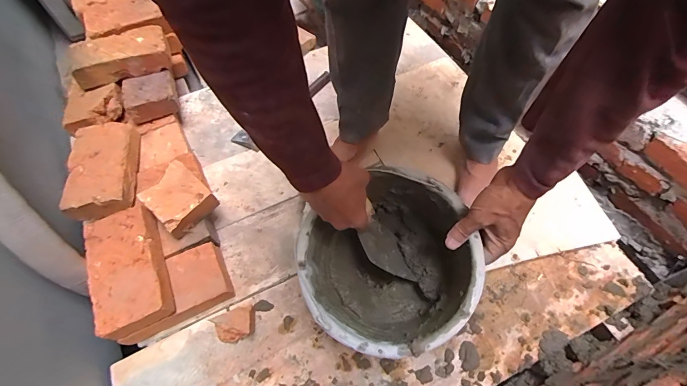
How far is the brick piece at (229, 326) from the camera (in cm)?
59.1
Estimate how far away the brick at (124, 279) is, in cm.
58.5
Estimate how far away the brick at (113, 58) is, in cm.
76.5
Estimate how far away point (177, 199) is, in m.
0.615
